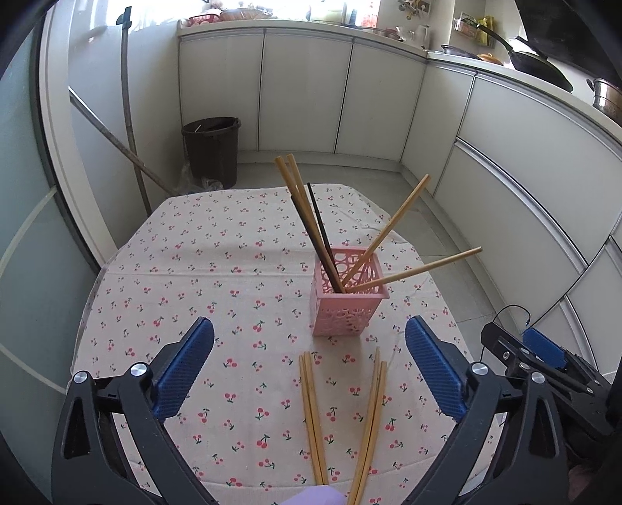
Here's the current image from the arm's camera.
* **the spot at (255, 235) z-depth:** 423 millimeters
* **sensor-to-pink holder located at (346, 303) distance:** 251 millimeters
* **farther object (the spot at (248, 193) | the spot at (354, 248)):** the spot at (248, 193)
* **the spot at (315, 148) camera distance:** 1179 millimeters
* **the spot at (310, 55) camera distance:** 806 millimeters
